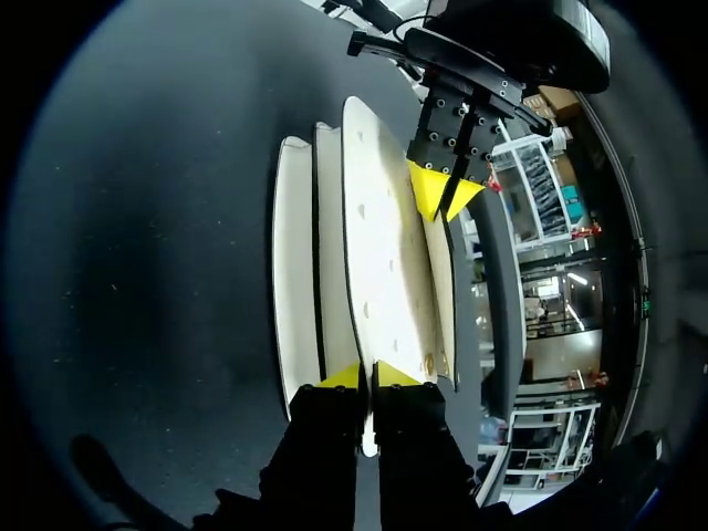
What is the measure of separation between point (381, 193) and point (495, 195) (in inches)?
51.77

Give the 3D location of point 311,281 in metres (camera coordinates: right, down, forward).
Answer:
(-0.032, 0.004, 0.135)

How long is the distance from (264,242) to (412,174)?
101 mm

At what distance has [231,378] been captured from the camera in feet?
0.33

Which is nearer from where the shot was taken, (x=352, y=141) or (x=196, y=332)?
(x=196, y=332)

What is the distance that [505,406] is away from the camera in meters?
0.81

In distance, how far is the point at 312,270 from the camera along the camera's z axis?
0.445ft

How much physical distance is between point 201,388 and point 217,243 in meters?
0.08

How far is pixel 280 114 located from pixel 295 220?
0.10 m

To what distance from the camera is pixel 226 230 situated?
0.11m

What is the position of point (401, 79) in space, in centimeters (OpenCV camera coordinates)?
(8.2, -47.2, 41.5)

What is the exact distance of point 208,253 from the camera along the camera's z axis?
0.10 m

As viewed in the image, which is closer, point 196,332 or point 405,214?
point 196,332

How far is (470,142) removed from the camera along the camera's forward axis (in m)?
0.12

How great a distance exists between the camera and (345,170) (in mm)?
113

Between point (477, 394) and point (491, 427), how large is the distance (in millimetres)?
2803

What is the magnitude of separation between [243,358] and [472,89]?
0.20 metres

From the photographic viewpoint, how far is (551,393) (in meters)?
1.80

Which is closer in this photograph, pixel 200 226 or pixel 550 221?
pixel 200 226

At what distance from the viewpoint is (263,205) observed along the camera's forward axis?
135 mm

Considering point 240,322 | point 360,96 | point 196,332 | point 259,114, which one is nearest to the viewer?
point 196,332

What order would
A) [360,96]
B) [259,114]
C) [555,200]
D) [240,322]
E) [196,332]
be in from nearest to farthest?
[196,332] → [240,322] → [259,114] → [360,96] → [555,200]

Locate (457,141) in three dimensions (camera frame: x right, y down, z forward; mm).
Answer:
(60, -89, 129)
